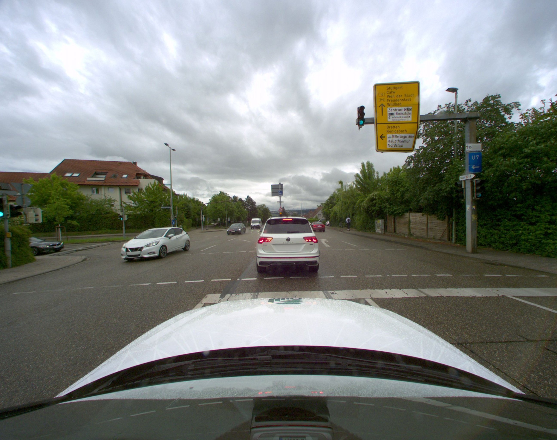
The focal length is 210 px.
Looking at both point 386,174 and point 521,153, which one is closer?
point 521,153

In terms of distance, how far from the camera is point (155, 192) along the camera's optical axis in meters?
35.6

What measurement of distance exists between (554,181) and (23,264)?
2249 centimetres

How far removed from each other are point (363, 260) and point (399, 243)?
295 inches

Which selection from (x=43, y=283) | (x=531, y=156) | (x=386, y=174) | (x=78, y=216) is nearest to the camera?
(x=43, y=283)

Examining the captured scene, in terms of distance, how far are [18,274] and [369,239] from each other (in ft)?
61.4

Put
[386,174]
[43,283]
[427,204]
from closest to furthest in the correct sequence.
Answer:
1. [43,283]
2. [427,204]
3. [386,174]

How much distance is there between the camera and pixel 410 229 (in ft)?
54.0

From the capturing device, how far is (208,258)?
8987 millimetres

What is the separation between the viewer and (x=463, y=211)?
11.4 metres

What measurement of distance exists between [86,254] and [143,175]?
3625 cm

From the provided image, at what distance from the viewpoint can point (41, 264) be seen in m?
9.60

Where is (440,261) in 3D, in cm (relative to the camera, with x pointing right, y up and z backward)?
(578, -155, -763)

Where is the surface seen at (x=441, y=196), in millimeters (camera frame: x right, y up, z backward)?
(8986, 1253, -11806)

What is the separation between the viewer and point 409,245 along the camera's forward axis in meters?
12.7

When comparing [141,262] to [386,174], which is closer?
[141,262]

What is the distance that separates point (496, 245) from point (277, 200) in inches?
1126

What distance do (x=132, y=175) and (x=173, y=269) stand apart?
44482mm

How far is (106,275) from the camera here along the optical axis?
262 inches

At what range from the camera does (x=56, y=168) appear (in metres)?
39.0

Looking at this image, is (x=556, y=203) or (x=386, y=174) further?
(x=386, y=174)

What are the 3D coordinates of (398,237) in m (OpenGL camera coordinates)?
(9.25, -1.45, -16.63)

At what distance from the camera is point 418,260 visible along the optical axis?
777cm
